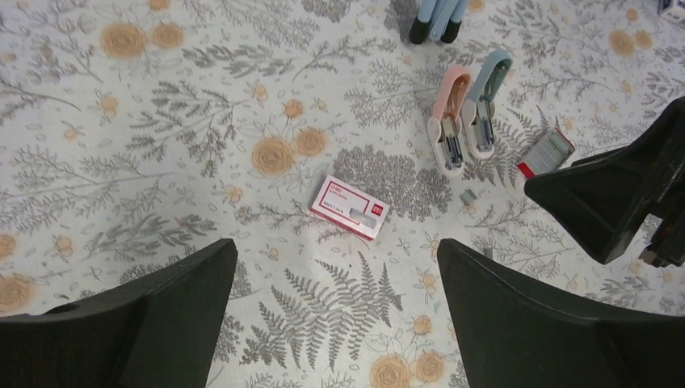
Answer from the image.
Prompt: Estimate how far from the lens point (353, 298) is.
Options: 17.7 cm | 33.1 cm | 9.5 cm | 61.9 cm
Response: 33.1 cm

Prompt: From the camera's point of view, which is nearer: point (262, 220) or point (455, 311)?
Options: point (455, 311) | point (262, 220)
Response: point (455, 311)

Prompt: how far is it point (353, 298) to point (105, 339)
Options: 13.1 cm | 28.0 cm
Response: 28.0 cm

